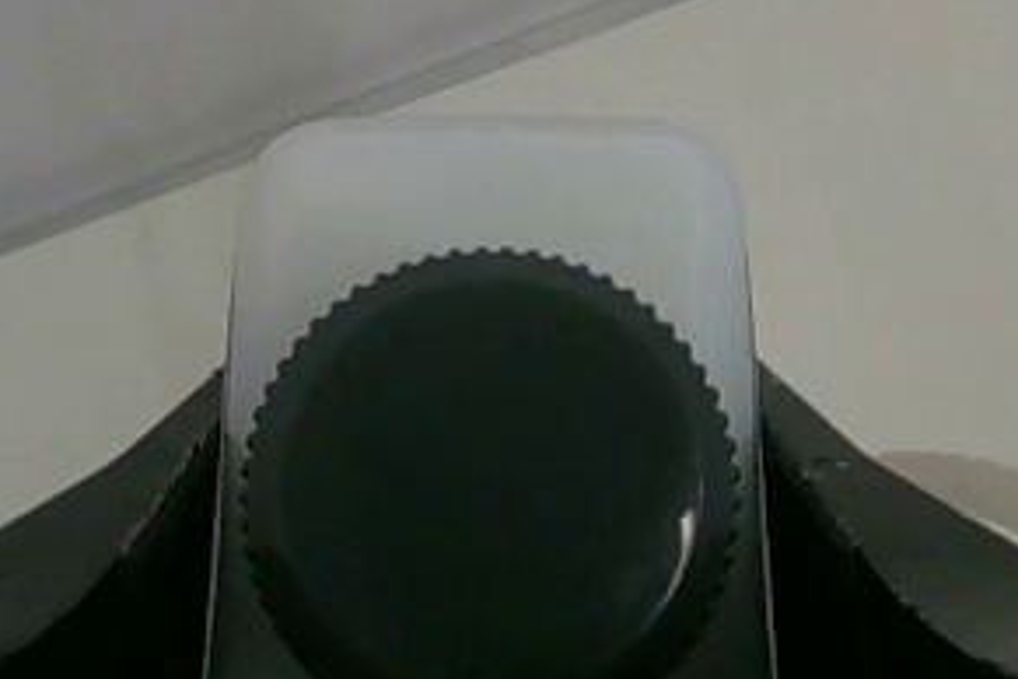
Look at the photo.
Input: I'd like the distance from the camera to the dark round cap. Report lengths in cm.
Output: 8.8 centimetres
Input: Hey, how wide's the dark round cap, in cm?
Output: 3.2 centimetres
